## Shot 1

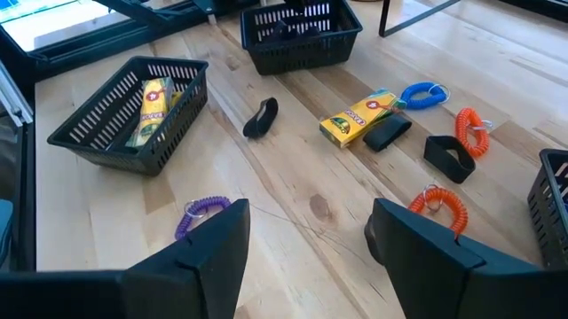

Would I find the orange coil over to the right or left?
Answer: Right.
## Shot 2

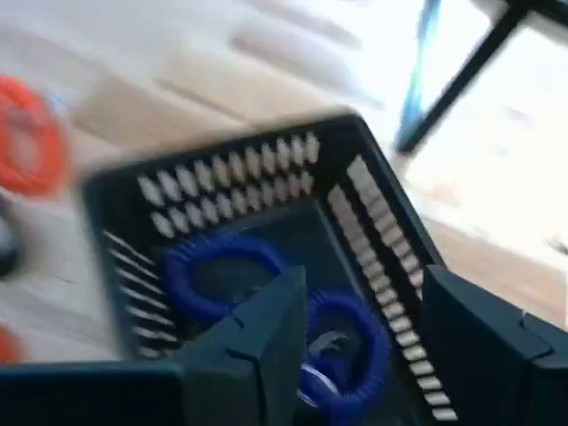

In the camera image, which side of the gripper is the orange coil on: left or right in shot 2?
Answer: Left.
